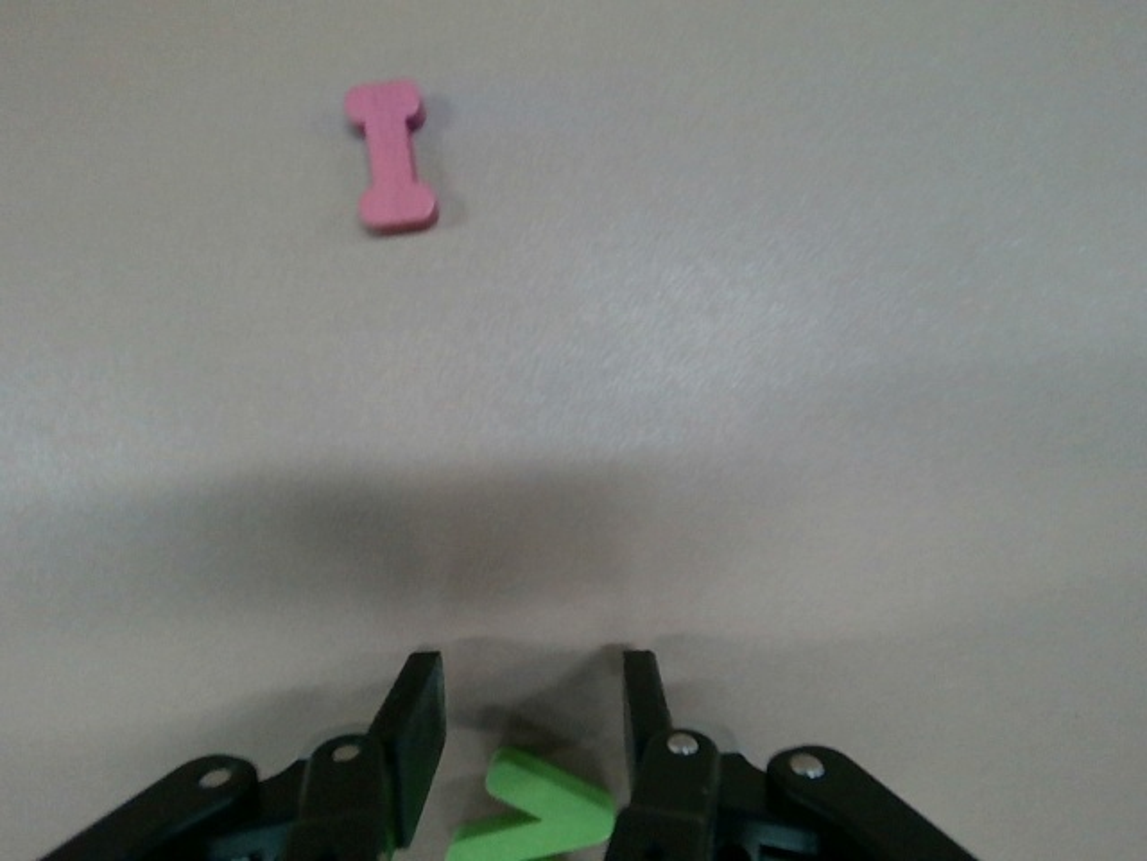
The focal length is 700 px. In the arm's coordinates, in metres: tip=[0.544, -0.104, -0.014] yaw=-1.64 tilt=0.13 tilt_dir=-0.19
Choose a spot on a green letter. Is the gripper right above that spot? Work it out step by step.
Green letter: pixel (536, 811)
Spot straight below the gripper: (532, 685)
Offset right in the image ≈ 0.002 m
Offset up in the image ≈ -0.024 m
Image right, in the arm's axes = (cos(yaw), sin(yaw)) = (cos(-1.64), sin(-1.64)) = (-0.069, -0.998)
Image up, in the arm's axes = (-sin(yaw), cos(yaw)) = (0.998, -0.069)
Move = offset right × image right + offset up × image up = 0.002 × (-0.069, -0.998) + (-0.024) × (0.998, -0.069) = (-0.024, 0.000) m
Goal = tip + move = (0.544, -0.104) + (-0.024, 0.000) = (0.520, -0.104) m
Distance to move = √((-0.024)² + 0.000²) = 0.024 m
Lined up (within 0.02 m)? 0.024 ≥ 0.02, so no
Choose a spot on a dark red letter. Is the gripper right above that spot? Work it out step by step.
Dark red letter: pixel (393, 156)
Spot straight below the gripper: (532, 685)
Offset right in the image ≈ -0.027 m
Offset up in the image ≈ 0.120 m
Image right, in the arm's axes = (cos(yaw), sin(yaw)) = (cos(-1.64), sin(-1.64)) = (-0.069, -0.998)
Image up, in the arm's axes = (-sin(yaw), cos(yaw)) = (0.998, -0.069)
Move = offset right × image right + offset up × image up = -0.027 × (-0.069, -0.998) + 0.120 × (0.998, -0.069) = (0.122, 0.019) m
Goal = tip + move = (0.544, -0.104) + (0.122, 0.019) = (0.666, -0.085) m
Distance to move = √(0.122² + 0.019²) = 0.123 m
Lined up (within 0.02 m)? 0.123 ≥ 0.02, so no
